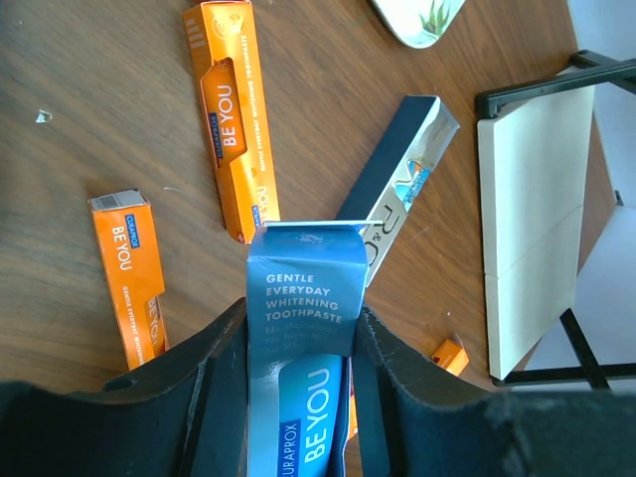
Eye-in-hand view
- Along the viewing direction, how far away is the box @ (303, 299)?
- about 119 mm
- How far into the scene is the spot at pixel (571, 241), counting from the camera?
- about 672 mm
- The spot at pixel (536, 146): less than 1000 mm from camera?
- yes
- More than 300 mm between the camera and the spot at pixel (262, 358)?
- no
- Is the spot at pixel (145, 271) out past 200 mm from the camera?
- yes
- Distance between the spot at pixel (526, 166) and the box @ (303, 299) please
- about 487 mm
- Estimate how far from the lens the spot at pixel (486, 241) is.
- about 535 mm
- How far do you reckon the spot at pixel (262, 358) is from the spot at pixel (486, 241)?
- about 478 mm
